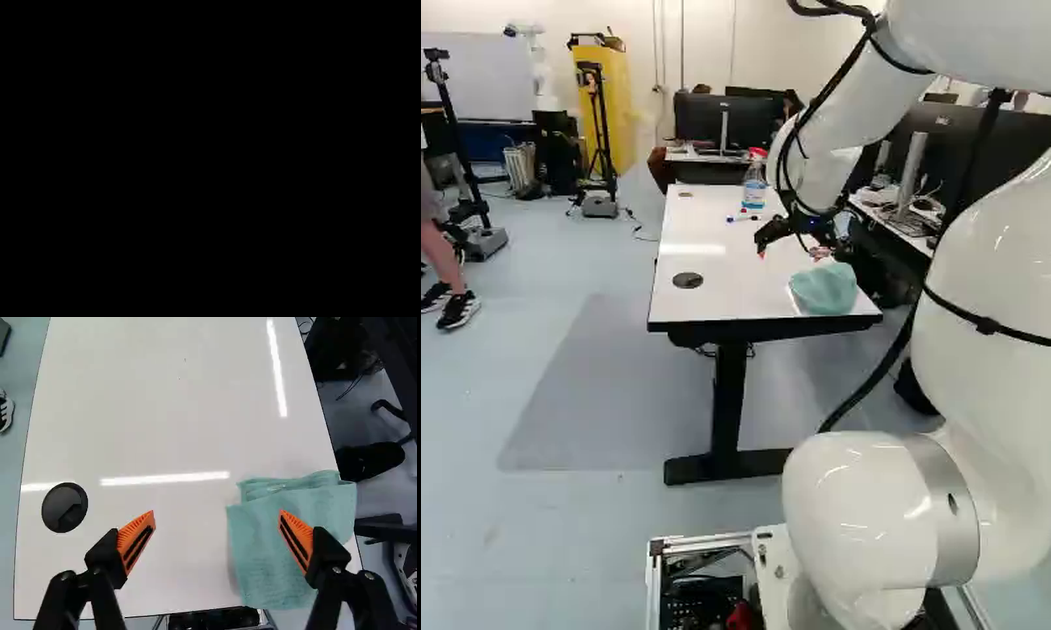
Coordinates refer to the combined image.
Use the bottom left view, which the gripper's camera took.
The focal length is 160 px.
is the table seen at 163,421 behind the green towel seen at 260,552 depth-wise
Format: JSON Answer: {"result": true}
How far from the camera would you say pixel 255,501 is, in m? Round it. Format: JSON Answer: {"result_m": 0.25}
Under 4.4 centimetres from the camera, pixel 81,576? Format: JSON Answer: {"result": false}
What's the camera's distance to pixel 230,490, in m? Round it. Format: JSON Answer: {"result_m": 0.28}
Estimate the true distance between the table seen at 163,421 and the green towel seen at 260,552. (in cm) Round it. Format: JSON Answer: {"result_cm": 29}
